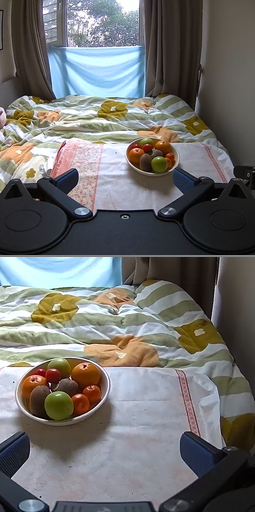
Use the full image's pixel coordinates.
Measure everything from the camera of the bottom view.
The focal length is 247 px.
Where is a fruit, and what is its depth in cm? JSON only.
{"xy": [63, 388], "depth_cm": 49.2}
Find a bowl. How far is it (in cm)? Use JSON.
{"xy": [104, 389], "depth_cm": 51.5}
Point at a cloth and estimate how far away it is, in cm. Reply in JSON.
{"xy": [132, 437], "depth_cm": 44.9}
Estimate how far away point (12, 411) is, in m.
0.507
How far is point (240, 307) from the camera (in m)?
1.128
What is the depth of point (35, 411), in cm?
45.7
